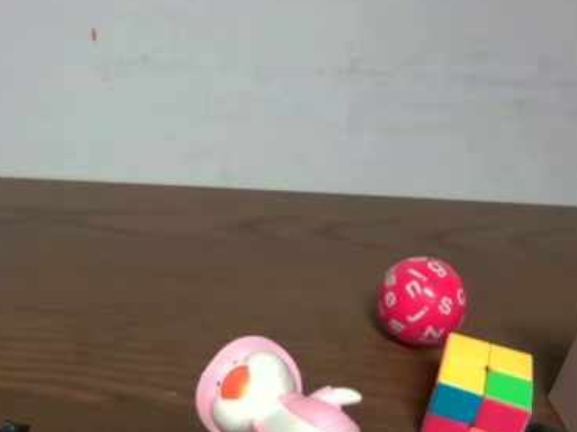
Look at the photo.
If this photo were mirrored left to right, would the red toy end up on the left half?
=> Yes.
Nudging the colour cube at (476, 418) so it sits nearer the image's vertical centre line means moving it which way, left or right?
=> Left.
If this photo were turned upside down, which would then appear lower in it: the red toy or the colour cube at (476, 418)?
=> The red toy.
